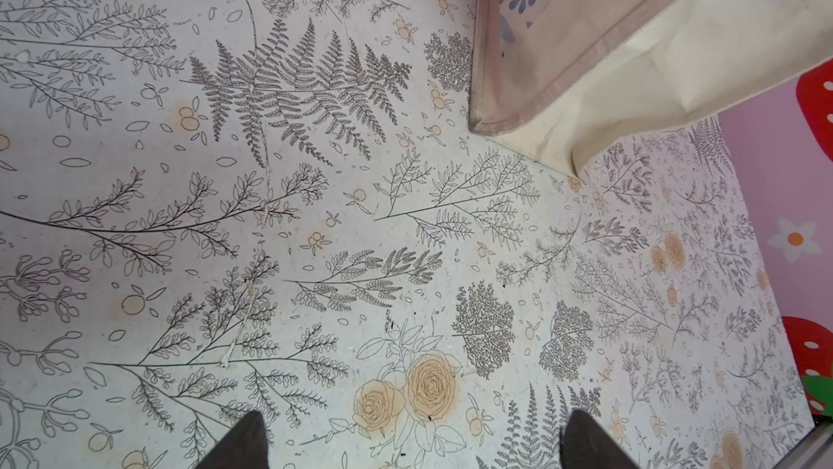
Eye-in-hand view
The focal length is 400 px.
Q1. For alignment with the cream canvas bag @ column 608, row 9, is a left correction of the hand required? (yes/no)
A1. No.

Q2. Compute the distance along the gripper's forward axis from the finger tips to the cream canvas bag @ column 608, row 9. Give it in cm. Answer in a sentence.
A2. The approach depth from the fingertips to the cream canvas bag @ column 608, row 9 is about 21.3 cm.

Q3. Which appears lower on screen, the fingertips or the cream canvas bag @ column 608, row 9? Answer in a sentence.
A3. The fingertips are lower in the shot.

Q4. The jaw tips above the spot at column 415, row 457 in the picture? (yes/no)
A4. Yes.

